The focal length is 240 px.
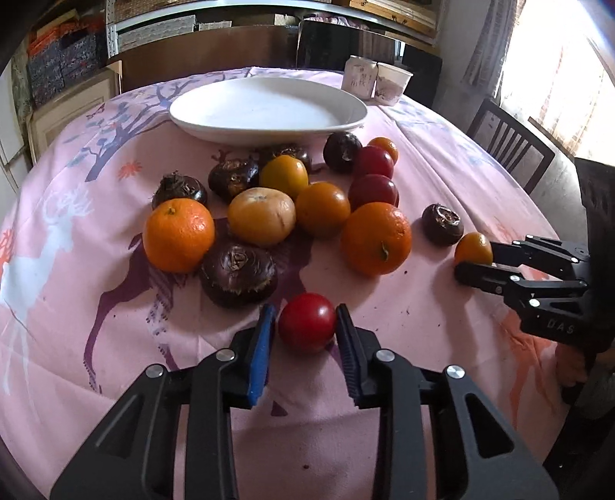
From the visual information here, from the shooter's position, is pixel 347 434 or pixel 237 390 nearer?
pixel 237 390

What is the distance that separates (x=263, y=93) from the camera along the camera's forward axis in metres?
0.32

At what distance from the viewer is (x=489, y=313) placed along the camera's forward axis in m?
0.14

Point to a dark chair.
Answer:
(511, 150)

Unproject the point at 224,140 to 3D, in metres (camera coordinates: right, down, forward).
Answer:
(-0.074, -0.105, 0.194)

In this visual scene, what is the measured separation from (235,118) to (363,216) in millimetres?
232

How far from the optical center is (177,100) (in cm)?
22.9

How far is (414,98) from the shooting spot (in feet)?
3.77

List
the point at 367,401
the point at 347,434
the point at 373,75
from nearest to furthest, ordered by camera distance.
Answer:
the point at 367,401 < the point at 347,434 < the point at 373,75

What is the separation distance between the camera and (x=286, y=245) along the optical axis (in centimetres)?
15.9

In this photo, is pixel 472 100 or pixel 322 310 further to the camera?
pixel 472 100

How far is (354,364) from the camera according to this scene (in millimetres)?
73

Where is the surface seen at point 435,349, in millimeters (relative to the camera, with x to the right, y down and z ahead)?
(81, 59, 121)

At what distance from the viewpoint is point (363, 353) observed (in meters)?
0.08

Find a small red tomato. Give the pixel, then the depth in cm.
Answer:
(306, 323), 10.2 cm

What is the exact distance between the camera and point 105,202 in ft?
0.54

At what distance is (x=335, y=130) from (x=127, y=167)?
224 mm

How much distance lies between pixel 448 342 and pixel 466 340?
0.02 metres

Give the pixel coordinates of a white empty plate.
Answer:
(246, 125)

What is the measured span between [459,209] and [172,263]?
262 mm
